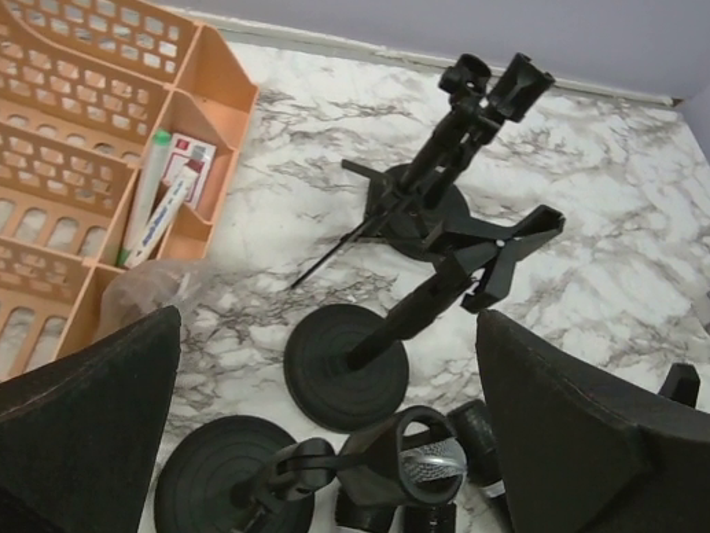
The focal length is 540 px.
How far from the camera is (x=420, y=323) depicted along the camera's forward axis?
1.143ft

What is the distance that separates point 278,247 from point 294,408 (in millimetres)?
144

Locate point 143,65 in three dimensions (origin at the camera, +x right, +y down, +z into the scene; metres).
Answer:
(-0.200, -0.190, 0.500)

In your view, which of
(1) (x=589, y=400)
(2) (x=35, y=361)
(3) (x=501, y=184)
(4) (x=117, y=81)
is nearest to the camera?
(1) (x=589, y=400)

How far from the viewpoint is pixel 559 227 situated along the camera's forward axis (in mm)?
290

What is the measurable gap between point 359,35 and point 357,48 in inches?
0.81

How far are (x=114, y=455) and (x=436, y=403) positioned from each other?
39.9cm

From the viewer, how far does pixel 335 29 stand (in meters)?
0.644

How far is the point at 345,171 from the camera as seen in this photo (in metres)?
0.559

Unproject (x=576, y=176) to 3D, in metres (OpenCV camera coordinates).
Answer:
(0.287, -0.117, 0.696)

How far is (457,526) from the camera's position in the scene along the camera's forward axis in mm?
439

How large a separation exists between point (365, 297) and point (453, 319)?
93 millimetres

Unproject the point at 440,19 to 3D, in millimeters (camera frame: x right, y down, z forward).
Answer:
(106, -307, 660)

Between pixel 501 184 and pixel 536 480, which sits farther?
pixel 501 184

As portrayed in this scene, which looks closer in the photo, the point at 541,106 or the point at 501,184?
the point at 501,184

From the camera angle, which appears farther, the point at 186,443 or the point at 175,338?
the point at 186,443

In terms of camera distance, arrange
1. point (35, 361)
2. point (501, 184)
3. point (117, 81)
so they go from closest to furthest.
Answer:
point (35, 361) < point (117, 81) < point (501, 184)

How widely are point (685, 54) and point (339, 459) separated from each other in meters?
0.862

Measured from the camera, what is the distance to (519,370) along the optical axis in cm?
11.4

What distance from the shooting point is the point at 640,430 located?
0.069m

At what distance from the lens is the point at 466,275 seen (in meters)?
0.269

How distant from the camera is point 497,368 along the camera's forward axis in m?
0.129

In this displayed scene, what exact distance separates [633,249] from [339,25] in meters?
0.457
